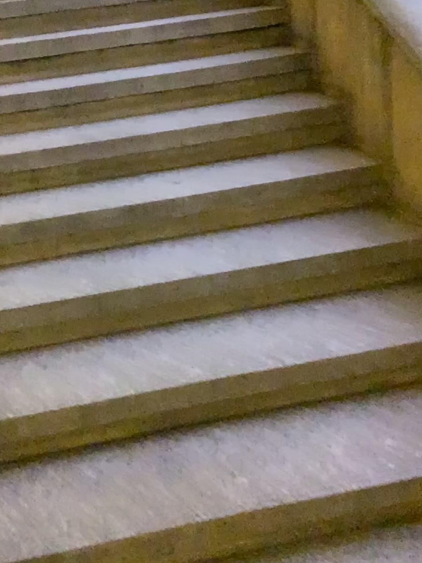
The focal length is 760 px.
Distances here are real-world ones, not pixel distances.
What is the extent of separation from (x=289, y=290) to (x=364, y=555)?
80 cm

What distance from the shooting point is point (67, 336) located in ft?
7.13

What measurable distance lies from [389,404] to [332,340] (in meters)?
0.22

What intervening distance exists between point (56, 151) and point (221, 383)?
1.16m

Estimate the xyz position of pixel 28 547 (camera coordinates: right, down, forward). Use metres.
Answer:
(-0.40, 0.58, 1.65)

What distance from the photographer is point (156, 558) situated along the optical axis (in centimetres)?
175

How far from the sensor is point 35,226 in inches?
93.3

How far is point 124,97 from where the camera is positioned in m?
2.98

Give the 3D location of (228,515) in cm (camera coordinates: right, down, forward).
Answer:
(4, 52, 172)

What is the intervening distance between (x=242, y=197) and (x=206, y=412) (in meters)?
0.79

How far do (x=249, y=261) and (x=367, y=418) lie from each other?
0.57m

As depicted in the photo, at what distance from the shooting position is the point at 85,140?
268 cm

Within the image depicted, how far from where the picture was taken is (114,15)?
331 cm

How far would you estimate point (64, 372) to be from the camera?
2020mm

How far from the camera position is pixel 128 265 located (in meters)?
2.29

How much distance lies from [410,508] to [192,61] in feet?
6.56

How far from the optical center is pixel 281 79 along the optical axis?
3027mm

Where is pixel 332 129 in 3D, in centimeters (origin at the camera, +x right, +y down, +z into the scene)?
(44, -55, 274)
